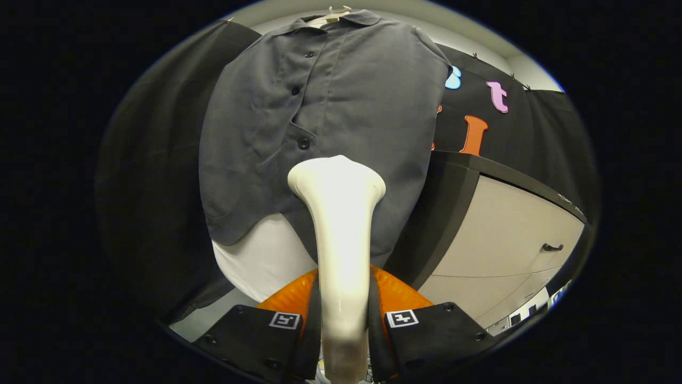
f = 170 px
(1) Could you estimate how far pixel column 335, row 316 is from the camera?
Solution: 3.5 in
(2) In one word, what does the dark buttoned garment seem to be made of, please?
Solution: Fabric
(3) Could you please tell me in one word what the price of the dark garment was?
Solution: Unknown
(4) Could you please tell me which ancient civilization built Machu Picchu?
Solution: The Inca
(5) i need the depth for pixel column 324, row 266
Solution: 4.5 in
(6) Which is further into the scene, the steamer at pixel column 341, row 234 or the shirt at pixel column 320, row 122?
Solution: the shirt
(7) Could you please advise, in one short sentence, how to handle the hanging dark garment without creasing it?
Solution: Lift it by its hanger and avoid bunching up the cloth.
